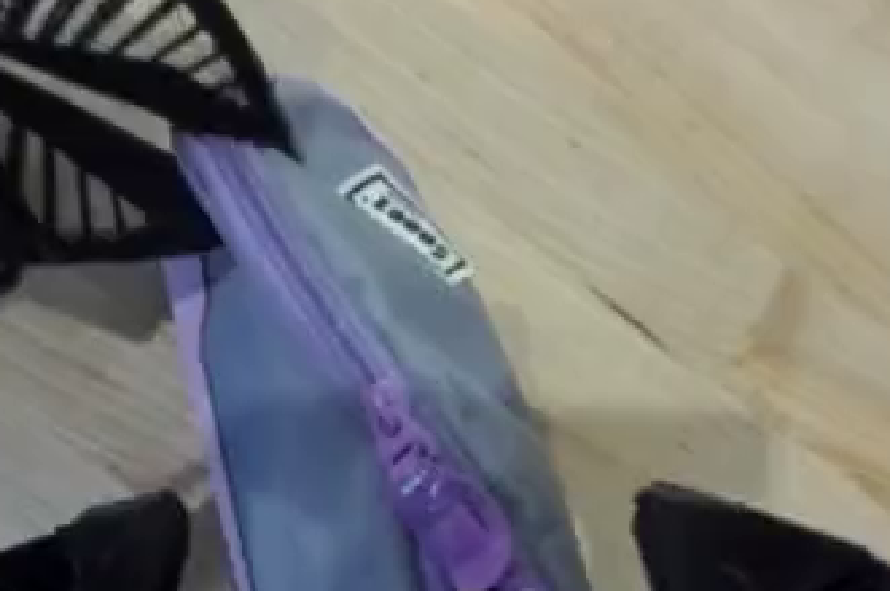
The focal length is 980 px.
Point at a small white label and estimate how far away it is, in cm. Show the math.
Pixel: (372, 189)
Edge pixels: (358, 176), (462, 280)
Span in the image = √((462 − 358)² + (280 − 176)²) = 147 px
Real span ≈ 3.7 cm
Distance from the camera = focal length × real span ÷ span in the image = 980 × 3.7 ÷ 147 = 24.7 cm
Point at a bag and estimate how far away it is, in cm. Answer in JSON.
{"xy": [407, 565], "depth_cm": 21.5}
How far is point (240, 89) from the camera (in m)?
0.220
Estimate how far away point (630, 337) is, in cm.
31.2
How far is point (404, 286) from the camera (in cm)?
23.0
